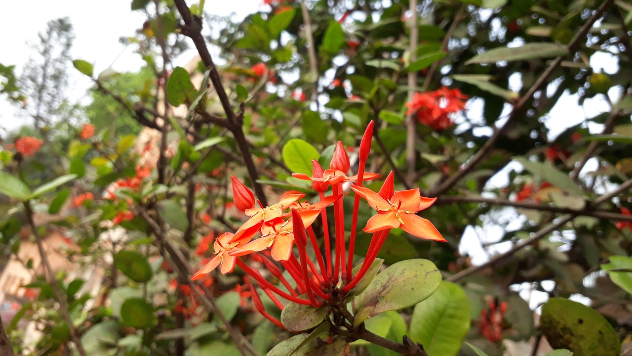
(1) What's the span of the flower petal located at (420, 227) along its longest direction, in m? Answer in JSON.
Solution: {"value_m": 0.013}
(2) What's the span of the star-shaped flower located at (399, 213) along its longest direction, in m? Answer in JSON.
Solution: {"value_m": 0.027}
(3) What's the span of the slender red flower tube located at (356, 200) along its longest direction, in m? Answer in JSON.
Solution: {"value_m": 0.047}
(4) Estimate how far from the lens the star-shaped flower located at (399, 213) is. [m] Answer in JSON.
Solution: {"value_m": 0.105}
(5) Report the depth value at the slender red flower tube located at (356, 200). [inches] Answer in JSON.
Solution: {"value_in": 4.8}
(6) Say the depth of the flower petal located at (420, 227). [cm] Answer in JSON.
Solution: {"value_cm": 10.4}
